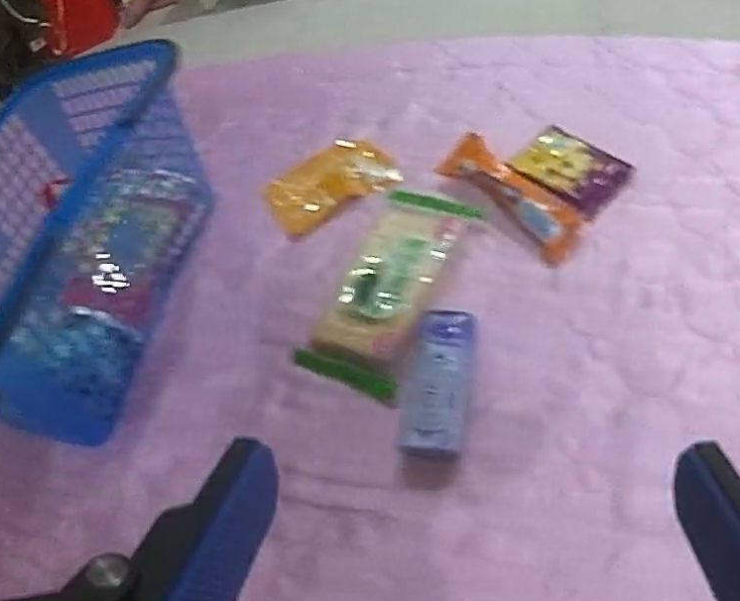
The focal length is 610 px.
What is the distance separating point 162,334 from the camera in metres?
0.385

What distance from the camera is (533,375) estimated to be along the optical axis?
0.995 feet

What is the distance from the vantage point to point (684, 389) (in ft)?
0.899

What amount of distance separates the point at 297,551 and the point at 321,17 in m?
1.412

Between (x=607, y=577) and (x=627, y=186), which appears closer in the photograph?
(x=607, y=577)

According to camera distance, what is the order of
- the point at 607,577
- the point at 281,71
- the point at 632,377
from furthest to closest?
1. the point at 281,71
2. the point at 632,377
3. the point at 607,577

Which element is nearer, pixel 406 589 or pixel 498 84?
pixel 406 589

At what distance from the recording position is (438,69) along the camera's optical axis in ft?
1.559

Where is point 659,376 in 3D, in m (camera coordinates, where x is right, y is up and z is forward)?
(0.146, -0.040, 0.282)

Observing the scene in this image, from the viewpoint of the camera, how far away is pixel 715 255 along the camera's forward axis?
1.024ft

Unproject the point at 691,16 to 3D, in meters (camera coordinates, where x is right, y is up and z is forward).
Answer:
(0.699, 0.644, 1.112)

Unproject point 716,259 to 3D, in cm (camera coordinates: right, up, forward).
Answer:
(19.9, 2.3, 31.0)

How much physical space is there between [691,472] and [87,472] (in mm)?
343

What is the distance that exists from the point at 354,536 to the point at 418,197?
0.702 ft

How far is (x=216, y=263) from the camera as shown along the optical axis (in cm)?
41.0

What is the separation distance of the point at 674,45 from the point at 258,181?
0.358m

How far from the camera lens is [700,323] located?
11.47 inches

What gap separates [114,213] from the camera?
1.085 feet

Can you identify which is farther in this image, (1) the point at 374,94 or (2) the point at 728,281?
(1) the point at 374,94

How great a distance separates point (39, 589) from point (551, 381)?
1.068 ft

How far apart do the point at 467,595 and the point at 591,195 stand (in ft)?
0.796

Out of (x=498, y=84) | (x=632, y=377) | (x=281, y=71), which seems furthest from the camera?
(x=281, y=71)

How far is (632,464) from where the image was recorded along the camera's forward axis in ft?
0.857
